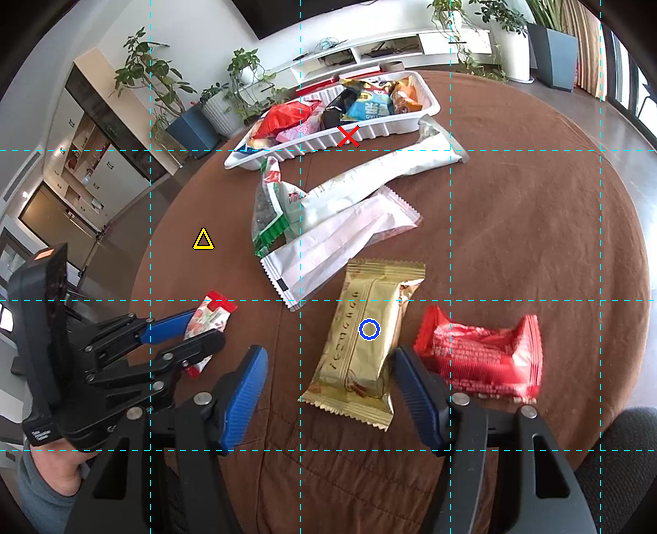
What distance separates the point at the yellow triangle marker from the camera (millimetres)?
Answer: It's 271 millimeters away.
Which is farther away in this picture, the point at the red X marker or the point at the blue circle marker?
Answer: The more distant is the point at the red X marker.
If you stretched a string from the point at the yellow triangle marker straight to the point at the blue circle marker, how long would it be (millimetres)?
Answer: About 245 millimeters, straight-line.
